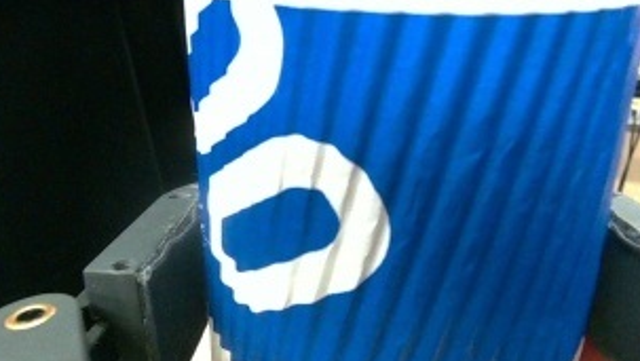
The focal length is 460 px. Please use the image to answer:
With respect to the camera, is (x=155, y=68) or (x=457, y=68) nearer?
(x=457, y=68)

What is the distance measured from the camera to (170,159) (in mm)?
1318

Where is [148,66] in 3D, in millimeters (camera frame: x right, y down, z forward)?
(-439, -294, 1213)

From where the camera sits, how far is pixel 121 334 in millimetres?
70

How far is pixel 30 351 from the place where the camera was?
58mm

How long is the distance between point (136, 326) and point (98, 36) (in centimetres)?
118.0

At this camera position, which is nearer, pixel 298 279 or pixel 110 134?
pixel 298 279

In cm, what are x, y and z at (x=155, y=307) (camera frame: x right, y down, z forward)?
(-2.5, 1.9, 7.0)

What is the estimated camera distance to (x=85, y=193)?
1.128 m

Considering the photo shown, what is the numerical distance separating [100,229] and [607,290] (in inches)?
49.74

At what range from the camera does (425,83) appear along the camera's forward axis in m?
0.048

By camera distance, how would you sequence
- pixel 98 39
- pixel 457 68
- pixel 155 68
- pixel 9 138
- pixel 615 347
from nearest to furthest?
pixel 457 68 → pixel 615 347 → pixel 9 138 → pixel 98 39 → pixel 155 68

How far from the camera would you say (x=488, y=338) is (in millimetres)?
59

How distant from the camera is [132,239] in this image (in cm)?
7.6

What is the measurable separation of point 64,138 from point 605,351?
46.20 inches

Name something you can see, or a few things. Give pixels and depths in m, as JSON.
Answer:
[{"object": "blue cup", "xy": [410, 193], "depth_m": 0.052}]

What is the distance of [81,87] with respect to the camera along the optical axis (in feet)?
3.539

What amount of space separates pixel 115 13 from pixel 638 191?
1480 millimetres
